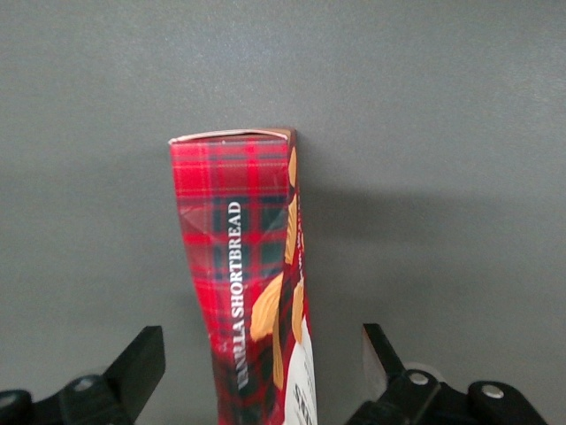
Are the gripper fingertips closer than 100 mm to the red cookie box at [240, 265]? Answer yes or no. Yes.
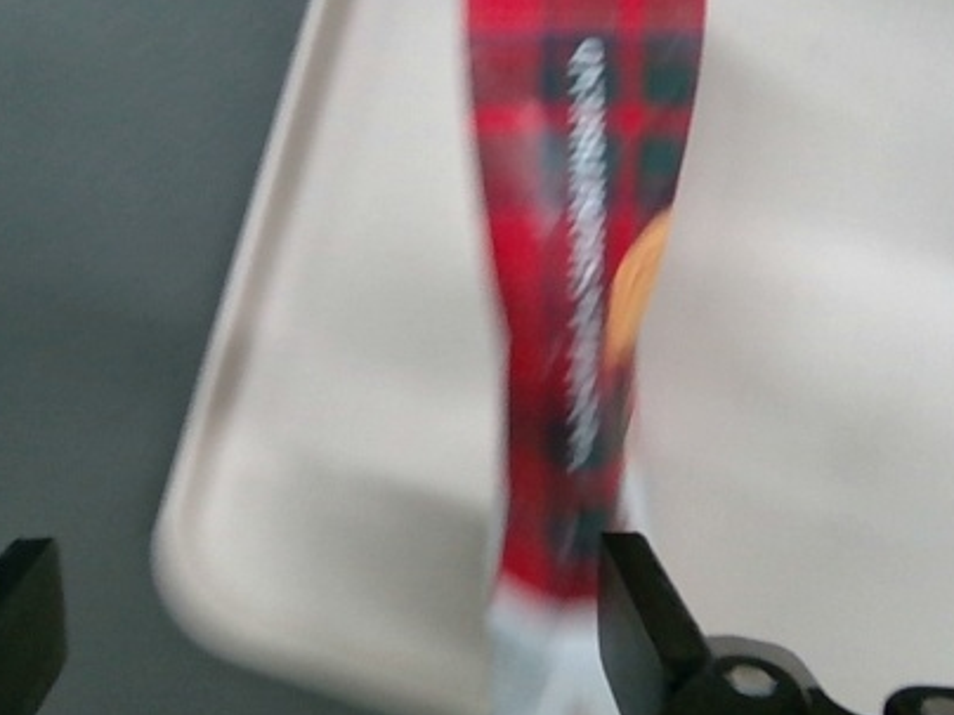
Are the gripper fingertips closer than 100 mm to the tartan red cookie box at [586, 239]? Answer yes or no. Yes.
